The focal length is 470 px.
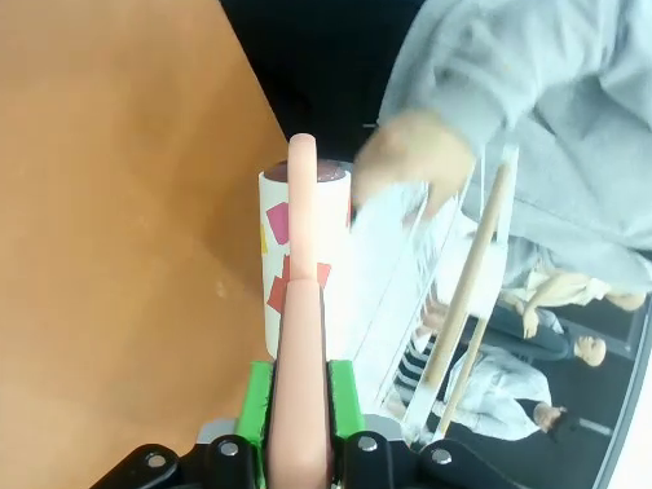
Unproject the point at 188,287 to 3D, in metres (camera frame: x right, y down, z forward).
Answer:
(-0.168, 0.053, 0.555)

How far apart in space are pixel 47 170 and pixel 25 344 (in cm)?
16.5

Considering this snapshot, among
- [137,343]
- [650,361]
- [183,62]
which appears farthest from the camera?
[650,361]

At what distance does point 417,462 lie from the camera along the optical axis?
105mm

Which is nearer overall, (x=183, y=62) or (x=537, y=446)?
(x=183, y=62)

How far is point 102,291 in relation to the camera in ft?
1.441

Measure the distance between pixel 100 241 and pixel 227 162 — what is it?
0.192 m

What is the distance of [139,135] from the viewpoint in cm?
42.7

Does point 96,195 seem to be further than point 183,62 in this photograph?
No

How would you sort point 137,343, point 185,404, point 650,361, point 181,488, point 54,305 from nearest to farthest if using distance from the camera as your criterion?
point 181,488 → point 54,305 → point 137,343 → point 185,404 → point 650,361

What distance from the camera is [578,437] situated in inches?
155.21

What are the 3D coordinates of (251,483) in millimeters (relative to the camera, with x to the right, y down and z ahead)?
(-16, 52, 92)

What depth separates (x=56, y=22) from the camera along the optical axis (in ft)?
1.017

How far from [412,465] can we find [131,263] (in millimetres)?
426

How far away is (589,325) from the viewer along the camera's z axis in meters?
4.497

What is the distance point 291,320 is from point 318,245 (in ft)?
0.136

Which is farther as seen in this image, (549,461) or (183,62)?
(549,461)

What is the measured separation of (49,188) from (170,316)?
0.769 feet

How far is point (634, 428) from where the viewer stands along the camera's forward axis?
364.0 centimetres

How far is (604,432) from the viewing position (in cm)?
386.1

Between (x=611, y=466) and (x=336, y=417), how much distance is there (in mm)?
4923

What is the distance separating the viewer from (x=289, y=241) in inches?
7.52

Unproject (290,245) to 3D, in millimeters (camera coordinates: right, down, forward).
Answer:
(-14, 0, 191)
